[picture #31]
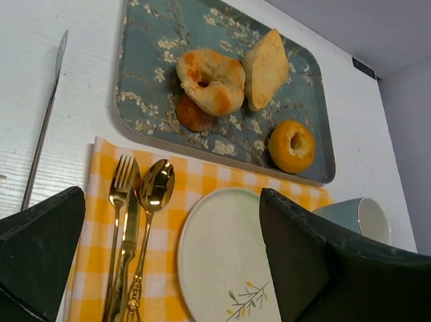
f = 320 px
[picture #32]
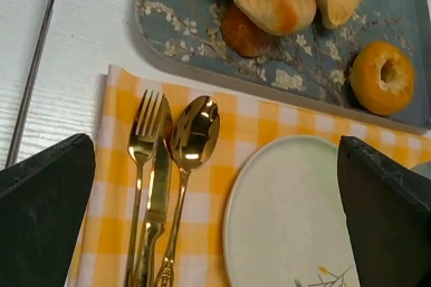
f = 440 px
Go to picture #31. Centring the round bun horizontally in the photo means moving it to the left.
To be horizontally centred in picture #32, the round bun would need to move left.
